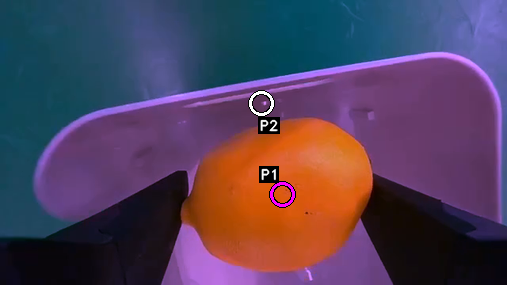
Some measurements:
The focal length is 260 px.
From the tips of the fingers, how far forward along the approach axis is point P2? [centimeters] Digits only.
5.3
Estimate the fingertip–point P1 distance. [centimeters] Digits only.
2.8
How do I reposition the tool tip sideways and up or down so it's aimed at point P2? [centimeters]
left by 0.6; up by 2.4
